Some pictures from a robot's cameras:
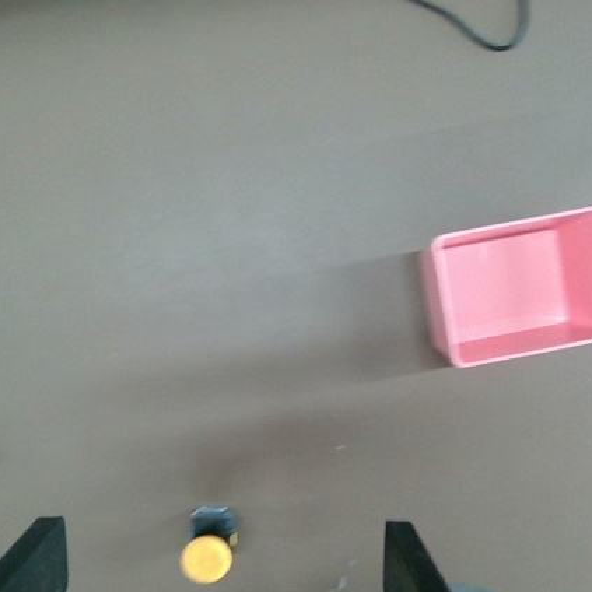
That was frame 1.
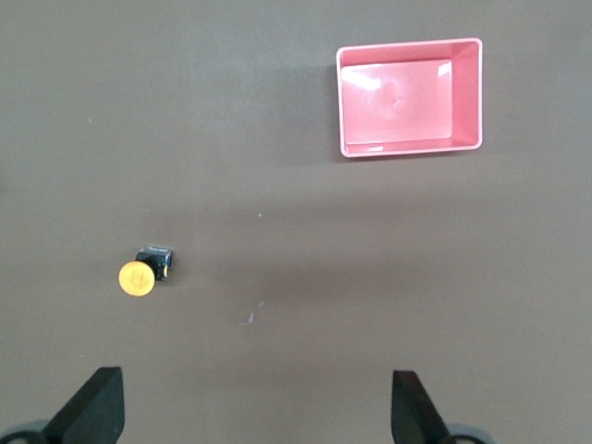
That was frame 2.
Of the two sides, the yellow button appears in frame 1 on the left.
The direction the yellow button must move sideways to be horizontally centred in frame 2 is right.
